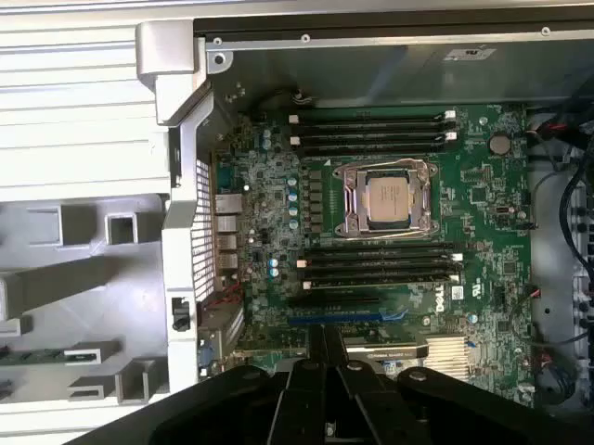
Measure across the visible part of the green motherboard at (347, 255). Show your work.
Physical size ~ 28.7 cm
Endpoints: (238, 257), (529, 254)
Size in the image = sqrt((529 - 238)**2 + (257 - 254)**2) = 291 px
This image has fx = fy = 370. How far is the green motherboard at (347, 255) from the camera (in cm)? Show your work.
Distance from the camera = focal length * physical size / size in the image = 370 * 28.7 / 291 = 36.5 cm
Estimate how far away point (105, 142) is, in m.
0.377
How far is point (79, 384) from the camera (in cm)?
35.7
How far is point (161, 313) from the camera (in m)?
0.376
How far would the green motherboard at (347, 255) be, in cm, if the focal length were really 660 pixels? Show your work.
Distance from the camera = focal length * physical size / size in the image = 660 * 28.7 / 291 = 65.1 cm
